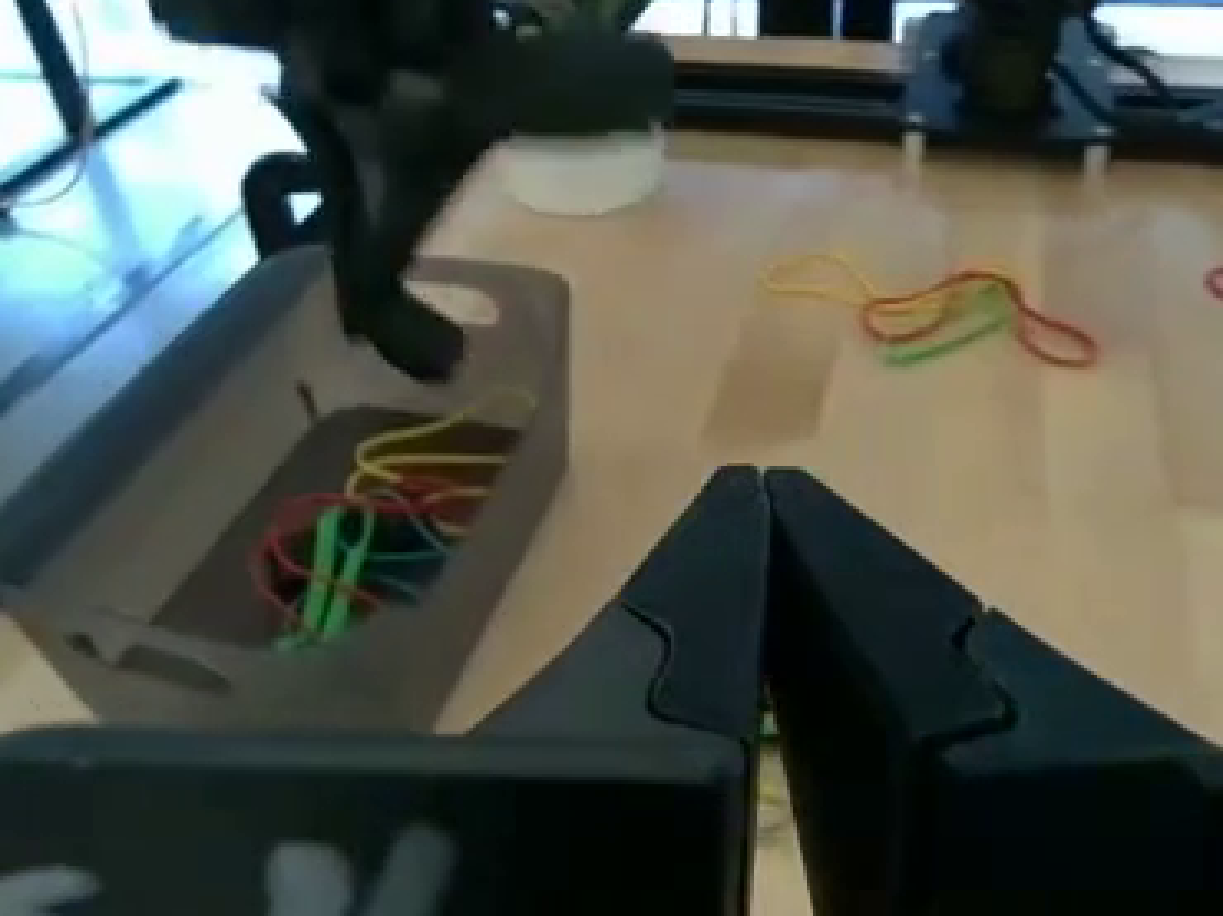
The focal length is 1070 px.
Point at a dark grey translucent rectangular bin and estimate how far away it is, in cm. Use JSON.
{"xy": [110, 550], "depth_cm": 37.6}
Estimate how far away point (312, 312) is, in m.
0.466
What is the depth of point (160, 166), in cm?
284.9
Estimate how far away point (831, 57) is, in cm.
82.4
